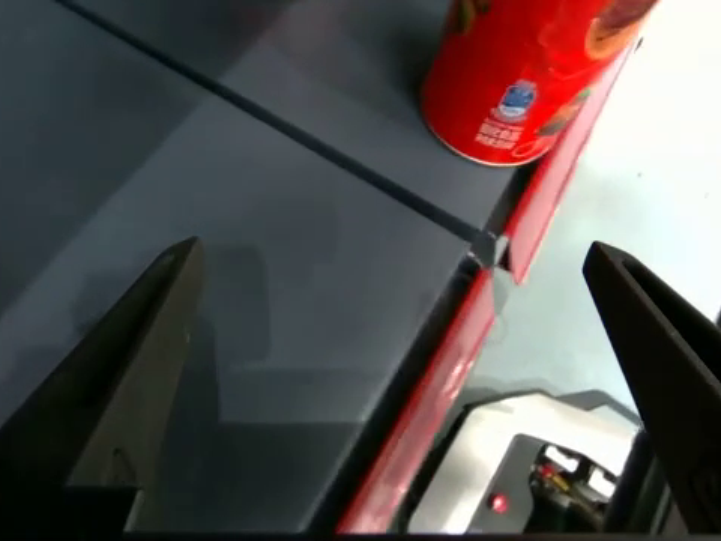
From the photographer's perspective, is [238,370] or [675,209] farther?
[675,209]

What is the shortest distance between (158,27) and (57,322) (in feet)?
0.478

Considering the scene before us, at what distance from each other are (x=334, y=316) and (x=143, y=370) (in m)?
0.105

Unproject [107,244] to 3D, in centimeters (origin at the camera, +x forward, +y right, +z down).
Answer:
(19.4, -9.8, -1.0)

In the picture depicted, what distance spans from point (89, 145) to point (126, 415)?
166mm

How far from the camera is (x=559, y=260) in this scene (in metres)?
1.232

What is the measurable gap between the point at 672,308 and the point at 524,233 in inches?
5.01

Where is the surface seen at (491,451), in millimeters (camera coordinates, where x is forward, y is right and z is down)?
(912, 243, 335)

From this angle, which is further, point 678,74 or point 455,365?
point 678,74

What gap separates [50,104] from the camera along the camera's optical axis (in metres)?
0.216

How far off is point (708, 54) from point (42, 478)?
1953mm

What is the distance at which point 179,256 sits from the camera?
4.56 inches

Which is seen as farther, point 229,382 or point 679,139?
point 679,139

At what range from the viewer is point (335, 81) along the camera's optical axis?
0.765 ft

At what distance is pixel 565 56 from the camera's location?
170 millimetres

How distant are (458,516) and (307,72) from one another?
0.853 meters

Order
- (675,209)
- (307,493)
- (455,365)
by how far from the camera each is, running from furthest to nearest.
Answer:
(675,209) → (455,365) → (307,493)

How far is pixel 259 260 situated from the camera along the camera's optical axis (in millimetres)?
197

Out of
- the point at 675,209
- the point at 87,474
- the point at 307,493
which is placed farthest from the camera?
the point at 675,209

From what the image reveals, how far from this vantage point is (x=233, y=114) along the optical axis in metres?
0.222

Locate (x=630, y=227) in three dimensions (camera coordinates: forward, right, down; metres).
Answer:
(1.284, 0.696, -0.109)

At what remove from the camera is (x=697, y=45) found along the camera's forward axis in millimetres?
1534

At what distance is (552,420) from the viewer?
94.5cm
